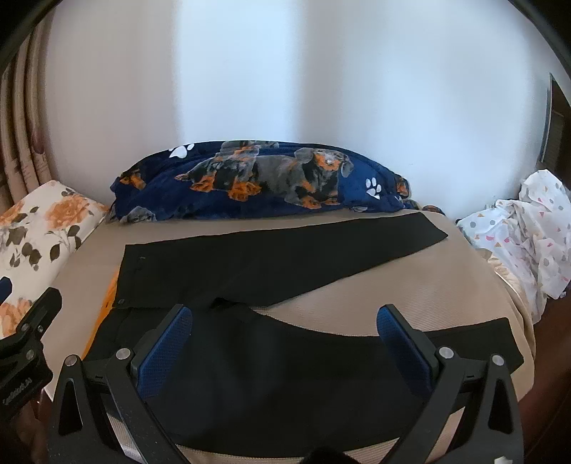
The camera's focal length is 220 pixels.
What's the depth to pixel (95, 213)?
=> 20.2 inches
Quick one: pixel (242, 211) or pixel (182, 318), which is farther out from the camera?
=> pixel (242, 211)
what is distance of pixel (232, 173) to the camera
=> 19.8 inches
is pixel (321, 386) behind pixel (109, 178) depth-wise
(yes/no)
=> no
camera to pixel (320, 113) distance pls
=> 21.1 inches
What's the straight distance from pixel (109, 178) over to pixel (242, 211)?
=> 23.3 inches
